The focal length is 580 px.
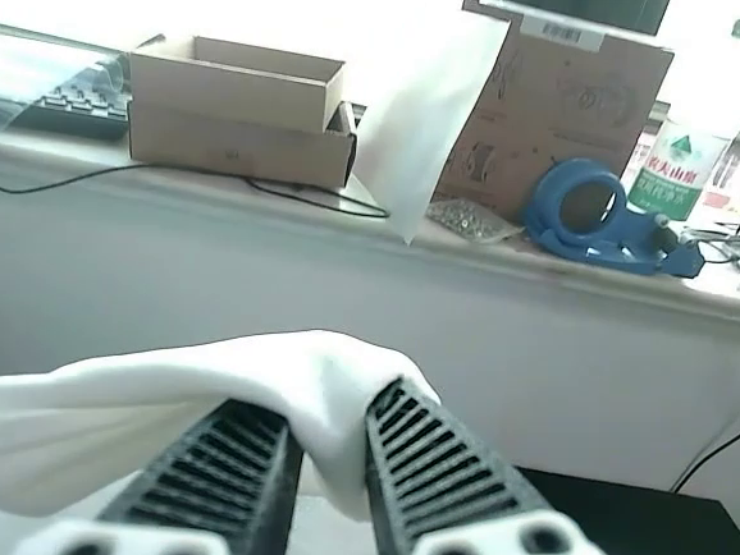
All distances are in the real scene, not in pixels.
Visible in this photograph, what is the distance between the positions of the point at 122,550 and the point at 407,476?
4.2cm

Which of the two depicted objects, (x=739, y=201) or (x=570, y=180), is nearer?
(x=570, y=180)

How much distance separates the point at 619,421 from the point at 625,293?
0.165 m

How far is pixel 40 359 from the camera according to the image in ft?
1.970

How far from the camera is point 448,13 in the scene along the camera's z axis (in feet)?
1.573

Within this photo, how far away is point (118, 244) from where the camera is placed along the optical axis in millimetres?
536

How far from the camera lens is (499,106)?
19.98 inches

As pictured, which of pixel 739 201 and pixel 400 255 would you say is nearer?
pixel 400 255

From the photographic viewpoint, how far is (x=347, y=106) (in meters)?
0.557

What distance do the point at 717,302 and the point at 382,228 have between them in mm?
327

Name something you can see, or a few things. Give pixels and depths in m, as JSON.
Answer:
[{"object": "flat box", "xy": [242, 145], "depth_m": 0.502}]

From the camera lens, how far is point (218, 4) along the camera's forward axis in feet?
2.415

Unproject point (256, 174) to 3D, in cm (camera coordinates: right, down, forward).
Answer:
(-10.1, -9.2, 51.7)

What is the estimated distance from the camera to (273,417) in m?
0.112

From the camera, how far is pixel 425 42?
50.5 centimetres

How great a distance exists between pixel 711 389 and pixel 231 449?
633 mm

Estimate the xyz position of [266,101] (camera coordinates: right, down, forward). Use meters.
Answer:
(-0.085, -0.146, 0.480)
